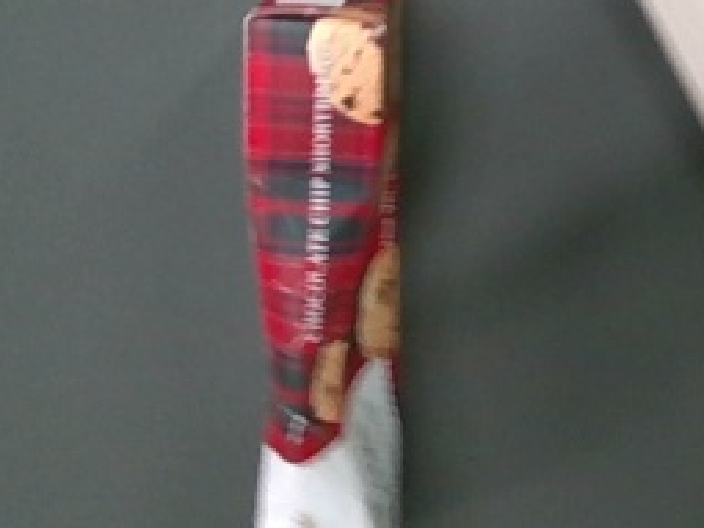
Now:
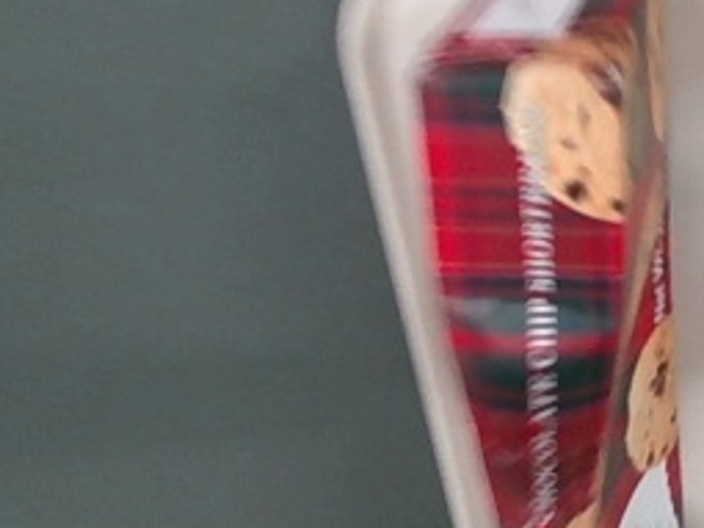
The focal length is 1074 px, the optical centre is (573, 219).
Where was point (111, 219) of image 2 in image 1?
[468, 78]
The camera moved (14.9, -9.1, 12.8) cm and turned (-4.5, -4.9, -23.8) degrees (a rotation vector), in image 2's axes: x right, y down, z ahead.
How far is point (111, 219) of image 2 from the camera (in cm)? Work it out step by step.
Same point in image 1: (468, 78)
Lens distortion: small
Without the rotation = (468, 78) rotated by (4.5, 4.9, 23.8) degrees = (641, -18)
Disparity in x = 641 − 111 = 530 px
Pixels from centre = 641 − 573 = 68 px
Depth = (focal length × move right − pixels from centre × move ahead) ÷ disparity = (1074 × 14.9 − 68 × 12.8) ÷ 530 = (16002.6 − 870.4) ÷ 530 = 15132.2 ÷ 530 = 28.6 cm
